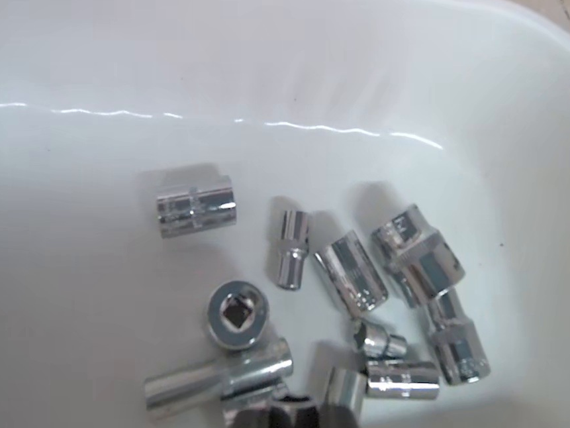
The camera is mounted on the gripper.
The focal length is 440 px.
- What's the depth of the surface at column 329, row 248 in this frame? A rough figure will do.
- 0.16 meters.
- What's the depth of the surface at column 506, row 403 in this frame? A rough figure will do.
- 0.17 meters.
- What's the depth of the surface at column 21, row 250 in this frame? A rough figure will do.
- 0.15 meters.
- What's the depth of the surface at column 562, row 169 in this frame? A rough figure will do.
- 0.15 meters.
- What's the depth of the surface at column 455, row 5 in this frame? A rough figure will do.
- 0.13 meters.
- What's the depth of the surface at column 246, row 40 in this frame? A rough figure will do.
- 0.14 meters.
